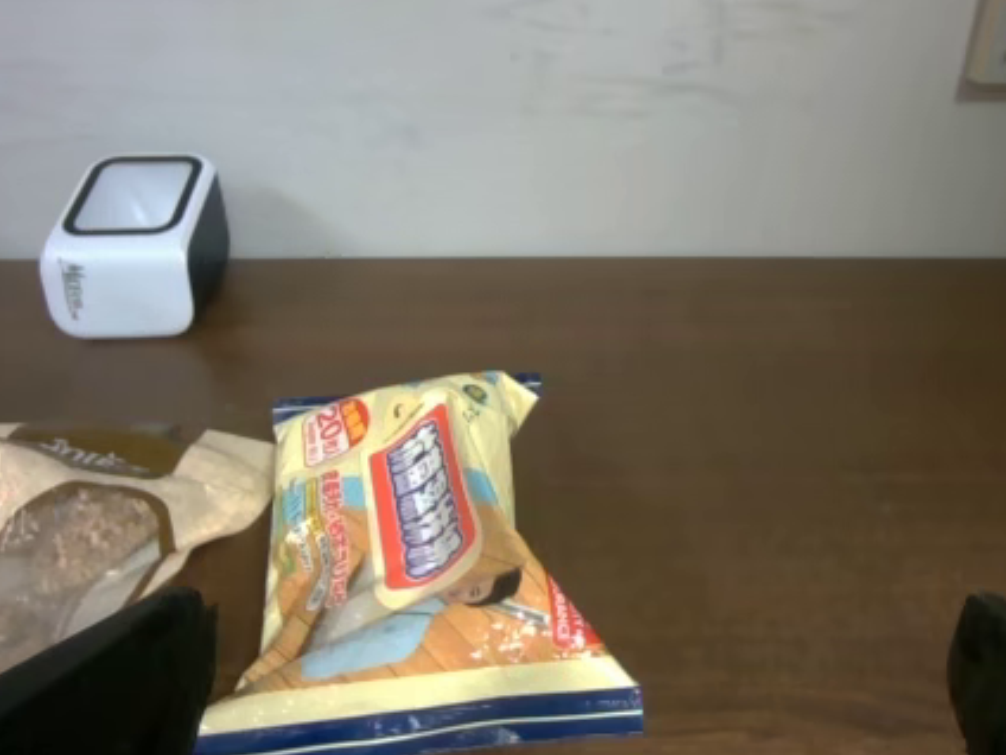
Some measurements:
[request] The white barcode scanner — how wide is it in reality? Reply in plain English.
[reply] 12 centimetres
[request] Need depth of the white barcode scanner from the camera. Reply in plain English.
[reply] 48 centimetres.
